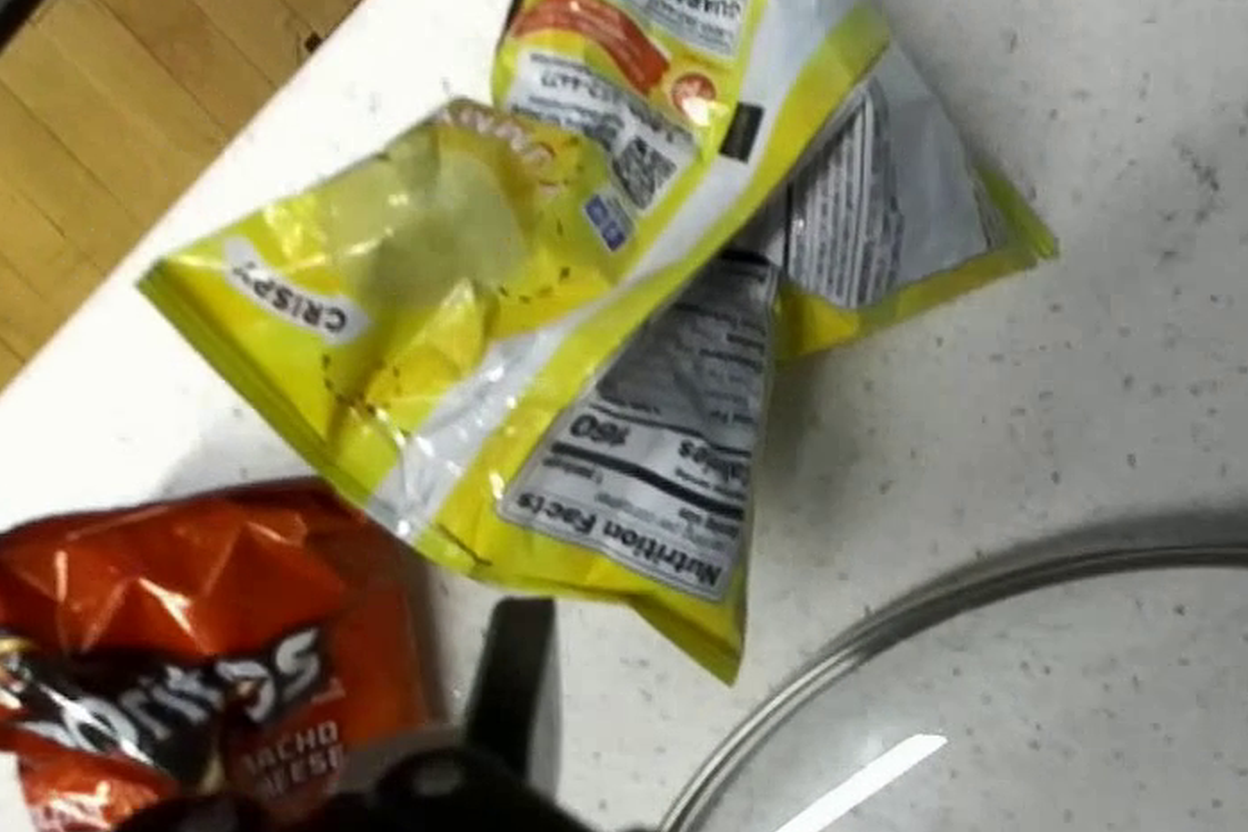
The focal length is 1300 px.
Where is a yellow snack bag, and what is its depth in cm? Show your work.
Position in the image: (582, 295)
Edges: (384, 527), (890, 44)
Size in the image = √((890 - 384)² + (527 - 44)²) = 700 px
Real size ≈ 12.4 cm
Depth = focal length × real size / size in the image = 1300 × 12.4 / 700 = 23.0 cm
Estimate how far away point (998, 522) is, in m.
0.294
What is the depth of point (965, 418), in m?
0.288
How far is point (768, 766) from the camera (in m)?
0.314
